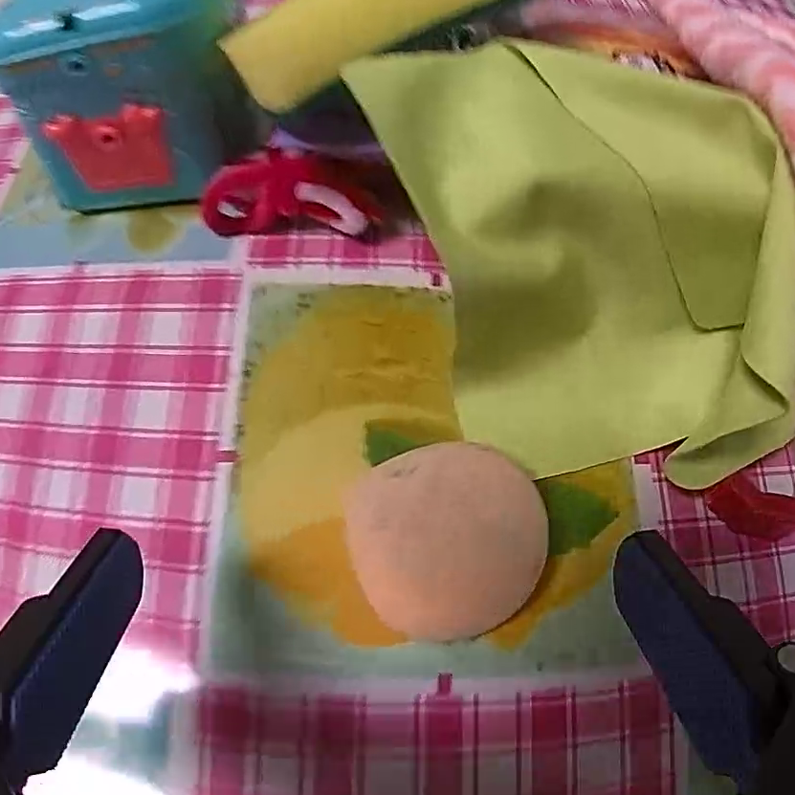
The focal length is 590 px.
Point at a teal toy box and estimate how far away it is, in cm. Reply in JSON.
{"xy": [102, 52], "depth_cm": 13.3}
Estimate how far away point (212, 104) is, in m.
0.17
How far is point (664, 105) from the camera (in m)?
0.12
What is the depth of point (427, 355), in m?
0.17
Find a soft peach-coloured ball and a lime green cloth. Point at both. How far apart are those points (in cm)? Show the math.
Soft peach-coloured ball: at (443, 526), depth: about 13.3 cm
Lime green cloth: at (613, 220), depth: about 12.8 cm
Difference in the image plane: about 8.3 cm
Depth difference = 13.3 - 12.8 = 0.5 cm
Straight-line distance = sqrt(difference in the image plane^2 + depth difference^2) = sqrt(8.3^2 + 0.5^2) = 8.3 cm
